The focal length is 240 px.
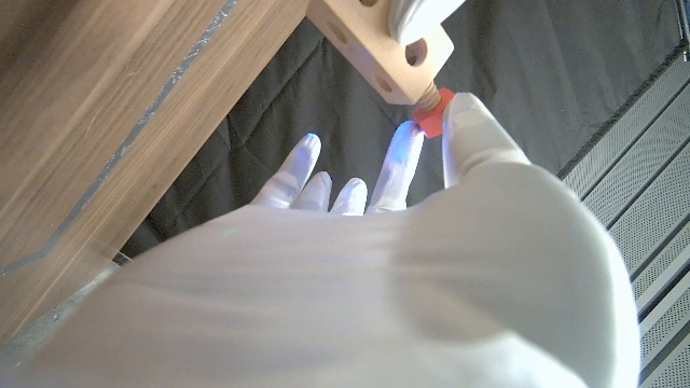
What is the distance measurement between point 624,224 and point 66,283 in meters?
1.782

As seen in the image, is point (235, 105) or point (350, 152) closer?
point (235, 105)

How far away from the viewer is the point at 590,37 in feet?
2.200

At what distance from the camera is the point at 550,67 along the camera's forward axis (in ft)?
2.191

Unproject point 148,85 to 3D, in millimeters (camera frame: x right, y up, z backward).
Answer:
(-207, 112, -249)

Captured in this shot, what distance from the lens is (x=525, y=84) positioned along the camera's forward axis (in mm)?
664

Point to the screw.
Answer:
(430, 112)

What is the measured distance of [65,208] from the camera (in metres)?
0.273

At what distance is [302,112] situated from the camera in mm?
557

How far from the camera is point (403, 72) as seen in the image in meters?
0.114

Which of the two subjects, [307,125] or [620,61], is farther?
[620,61]

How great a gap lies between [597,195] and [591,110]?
1.147 feet

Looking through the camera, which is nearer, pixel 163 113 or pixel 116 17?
pixel 116 17

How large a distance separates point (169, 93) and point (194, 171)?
11.43 inches

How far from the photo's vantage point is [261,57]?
0.458m

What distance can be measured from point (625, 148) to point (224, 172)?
1347mm

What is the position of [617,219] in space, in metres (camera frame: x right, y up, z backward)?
(1.132, -0.066, -1.018)

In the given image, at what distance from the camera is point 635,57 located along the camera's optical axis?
72.3 centimetres
